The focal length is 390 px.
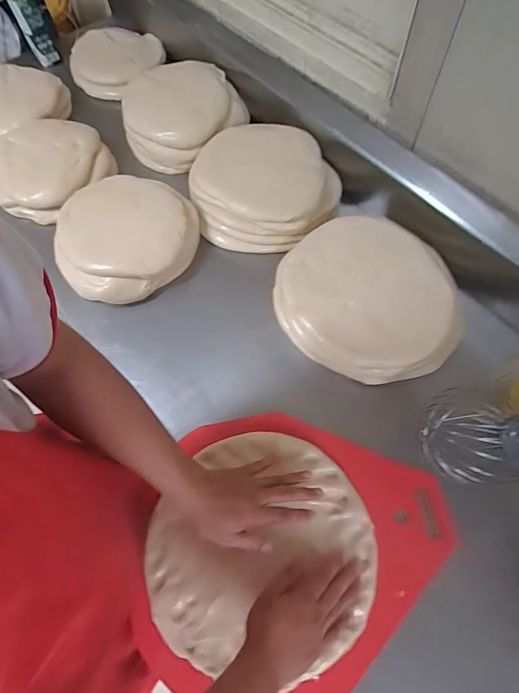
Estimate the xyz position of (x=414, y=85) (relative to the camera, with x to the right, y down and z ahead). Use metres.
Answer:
(0.254, -0.426, 0.631)

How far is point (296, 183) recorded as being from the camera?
2.419 feet

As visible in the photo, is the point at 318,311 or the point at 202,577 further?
the point at 318,311

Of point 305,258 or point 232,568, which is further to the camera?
point 305,258

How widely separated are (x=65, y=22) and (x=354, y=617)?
1.704 metres

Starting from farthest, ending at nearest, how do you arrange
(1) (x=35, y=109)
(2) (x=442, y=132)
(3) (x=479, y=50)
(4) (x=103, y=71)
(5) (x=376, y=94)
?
1. (4) (x=103, y=71)
2. (1) (x=35, y=109)
3. (5) (x=376, y=94)
4. (2) (x=442, y=132)
5. (3) (x=479, y=50)

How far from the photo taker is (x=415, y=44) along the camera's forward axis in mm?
603

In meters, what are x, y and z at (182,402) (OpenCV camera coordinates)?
(-0.138, 0.101, 0.691)

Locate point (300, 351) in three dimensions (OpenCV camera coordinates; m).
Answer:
(0.074, 0.010, 0.701)

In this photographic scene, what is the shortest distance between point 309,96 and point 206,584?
925 millimetres

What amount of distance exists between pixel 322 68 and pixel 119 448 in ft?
2.535

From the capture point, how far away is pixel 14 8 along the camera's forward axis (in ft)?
3.334

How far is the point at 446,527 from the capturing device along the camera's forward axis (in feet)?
1.859

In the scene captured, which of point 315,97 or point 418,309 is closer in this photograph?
point 418,309

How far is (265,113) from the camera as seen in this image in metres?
0.891

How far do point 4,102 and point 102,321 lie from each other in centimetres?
65.5

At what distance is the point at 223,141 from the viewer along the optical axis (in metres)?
0.800

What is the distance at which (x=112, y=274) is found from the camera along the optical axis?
2.394ft

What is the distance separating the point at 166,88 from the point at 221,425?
81.3 centimetres

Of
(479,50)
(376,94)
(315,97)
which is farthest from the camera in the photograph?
(315,97)

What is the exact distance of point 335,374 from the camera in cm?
68.0

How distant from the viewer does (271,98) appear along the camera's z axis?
0.855 metres

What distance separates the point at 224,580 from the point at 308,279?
19.22 inches
